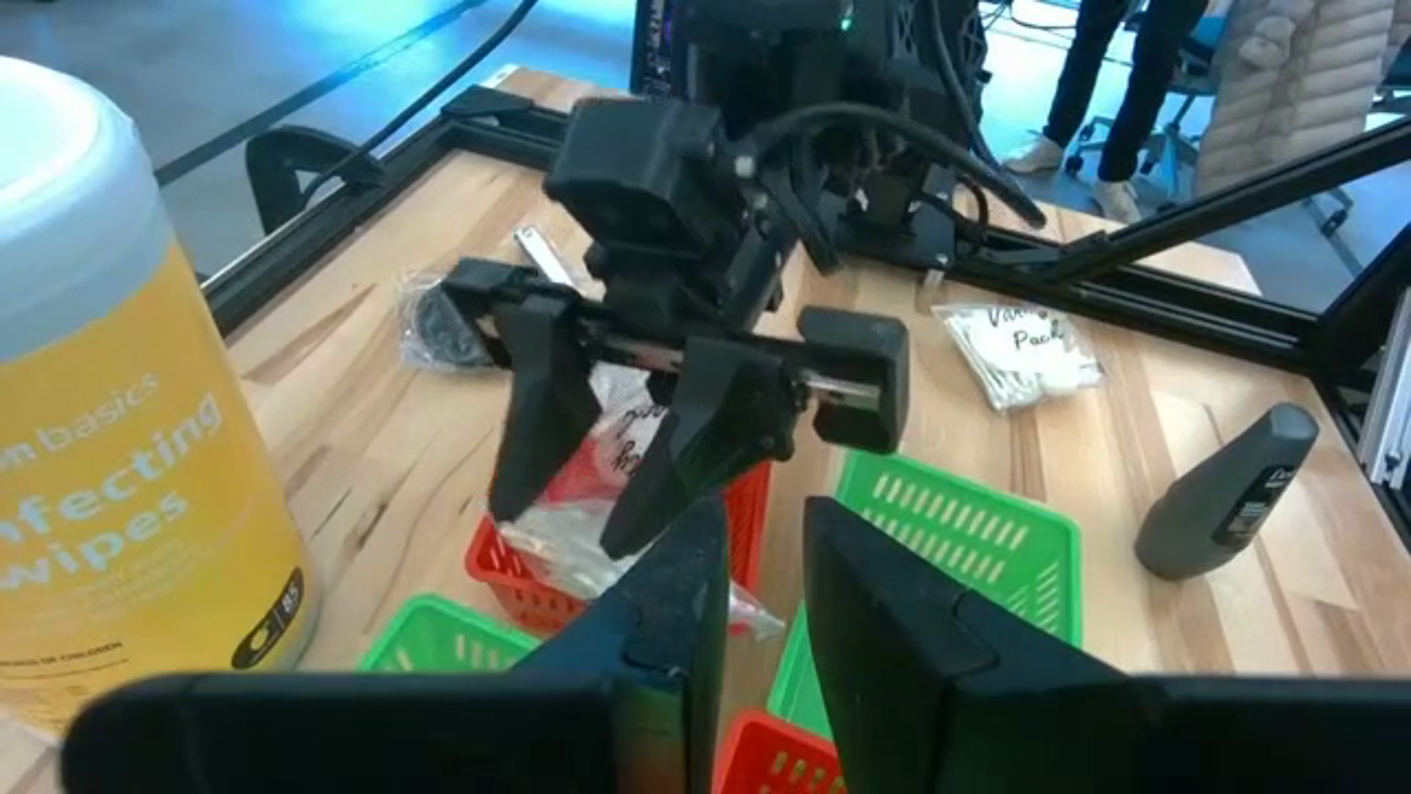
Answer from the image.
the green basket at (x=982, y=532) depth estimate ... 0.353 m.
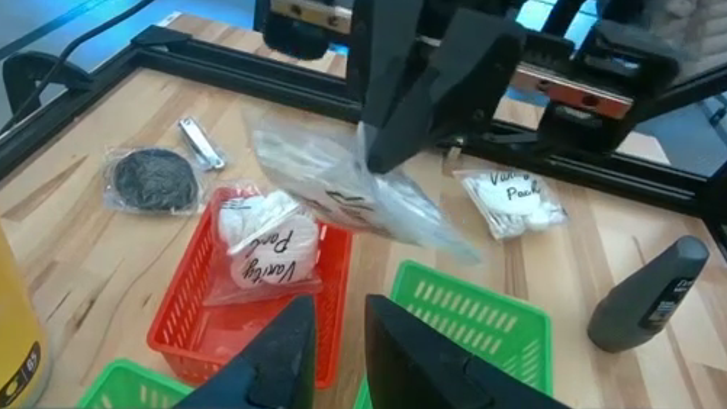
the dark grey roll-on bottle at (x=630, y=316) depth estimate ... 0.359 m.
